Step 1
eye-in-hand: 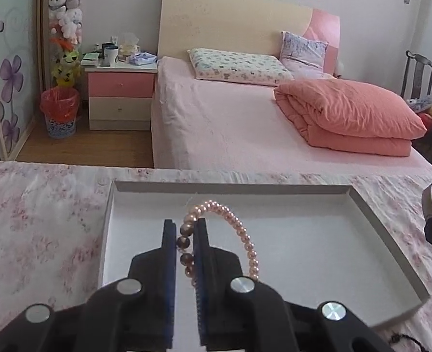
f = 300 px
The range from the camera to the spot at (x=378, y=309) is 0.3 m.
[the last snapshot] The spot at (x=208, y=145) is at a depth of 1.1 m.
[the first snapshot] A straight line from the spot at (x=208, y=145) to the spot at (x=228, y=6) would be 1.3 m long.
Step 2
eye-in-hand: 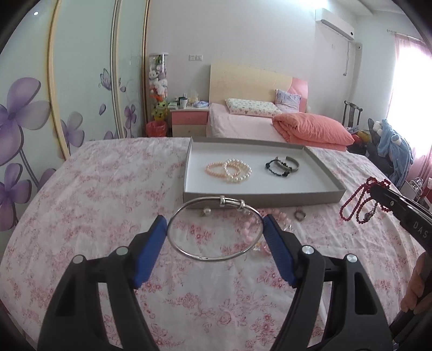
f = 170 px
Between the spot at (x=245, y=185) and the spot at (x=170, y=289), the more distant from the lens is the spot at (x=245, y=185).
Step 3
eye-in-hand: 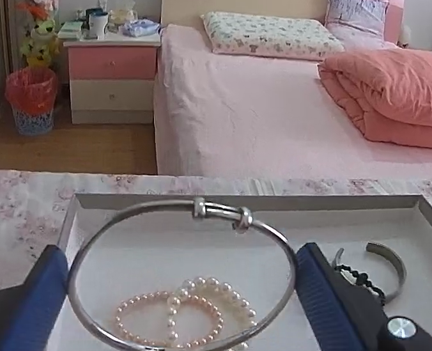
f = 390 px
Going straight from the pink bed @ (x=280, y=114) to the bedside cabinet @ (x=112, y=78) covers 0.9 m.
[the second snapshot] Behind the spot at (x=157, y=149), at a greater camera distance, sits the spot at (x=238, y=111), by 1.3 m.
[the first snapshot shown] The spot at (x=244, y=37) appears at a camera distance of 2.0 m.
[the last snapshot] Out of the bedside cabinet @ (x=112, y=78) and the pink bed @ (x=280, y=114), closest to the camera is the pink bed.
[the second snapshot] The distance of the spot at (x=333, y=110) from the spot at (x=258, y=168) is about 3.0 m.
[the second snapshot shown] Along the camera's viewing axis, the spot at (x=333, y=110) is 2.3 m out.
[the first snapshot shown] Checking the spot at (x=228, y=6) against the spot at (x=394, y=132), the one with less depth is the spot at (x=394, y=132).
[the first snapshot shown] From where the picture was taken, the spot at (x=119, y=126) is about 1.9 m away.
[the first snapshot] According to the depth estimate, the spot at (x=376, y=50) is 2.4 m from the camera.
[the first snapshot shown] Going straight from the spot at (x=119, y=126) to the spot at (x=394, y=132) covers 1.7 m.
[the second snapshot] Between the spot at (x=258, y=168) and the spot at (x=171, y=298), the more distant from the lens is the spot at (x=258, y=168).
